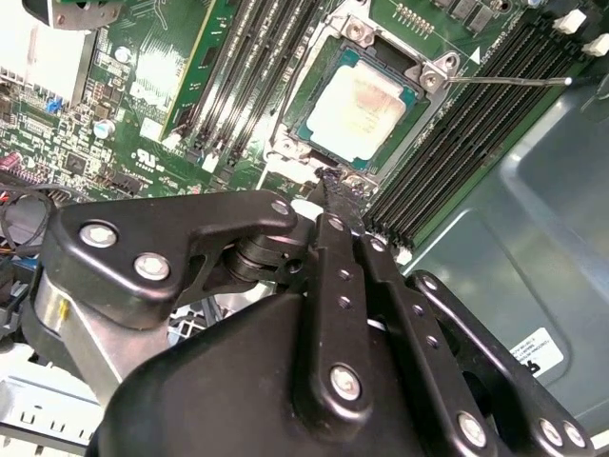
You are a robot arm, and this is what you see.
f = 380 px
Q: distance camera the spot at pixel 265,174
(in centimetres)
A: ~21.6 centimetres
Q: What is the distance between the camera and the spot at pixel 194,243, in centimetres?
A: ~8.6 centimetres
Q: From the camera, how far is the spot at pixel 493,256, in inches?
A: ~7.8 inches
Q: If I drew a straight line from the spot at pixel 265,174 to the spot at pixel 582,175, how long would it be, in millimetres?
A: ~157 millimetres
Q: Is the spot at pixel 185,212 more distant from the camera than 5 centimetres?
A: Yep
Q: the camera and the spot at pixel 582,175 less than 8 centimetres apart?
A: Nope
